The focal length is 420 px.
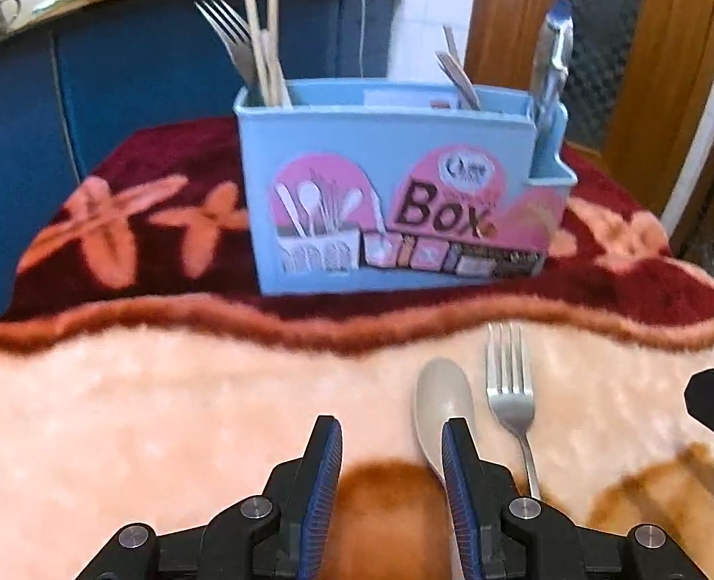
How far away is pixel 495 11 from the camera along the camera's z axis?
3.545 ft

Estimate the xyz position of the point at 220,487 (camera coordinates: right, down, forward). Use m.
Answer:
(-0.057, 0.079, 0.150)

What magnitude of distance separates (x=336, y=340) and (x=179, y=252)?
134 millimetres

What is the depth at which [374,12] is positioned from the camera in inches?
46.91

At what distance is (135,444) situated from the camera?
0.159 metres

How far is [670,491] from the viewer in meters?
0.140

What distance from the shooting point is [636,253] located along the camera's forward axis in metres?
0.312

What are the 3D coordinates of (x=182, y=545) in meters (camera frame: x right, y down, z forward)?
(-0.037, 0.051, 0.068)

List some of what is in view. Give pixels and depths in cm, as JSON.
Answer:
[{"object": "cream plastic spoon", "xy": [445, 399], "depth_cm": 17.4}, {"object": "steel fork", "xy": [510, 392], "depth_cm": 18.5}, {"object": "pale blue plastic utensil box", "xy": [398, 197], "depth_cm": 20.5}]

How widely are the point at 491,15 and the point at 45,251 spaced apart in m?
1.375

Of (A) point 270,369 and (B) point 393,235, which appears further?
(B) point 393,235

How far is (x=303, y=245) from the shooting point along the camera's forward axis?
220mm

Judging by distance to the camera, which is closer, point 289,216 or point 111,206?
point 289,216

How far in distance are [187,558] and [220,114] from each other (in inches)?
35.84

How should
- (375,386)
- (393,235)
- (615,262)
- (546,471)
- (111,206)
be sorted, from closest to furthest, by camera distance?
(546,471) → (375,386) → (393,235) → (615,262) → (111,206)

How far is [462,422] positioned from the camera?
112mm

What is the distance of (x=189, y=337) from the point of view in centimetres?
20.7

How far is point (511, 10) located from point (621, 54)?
391mm
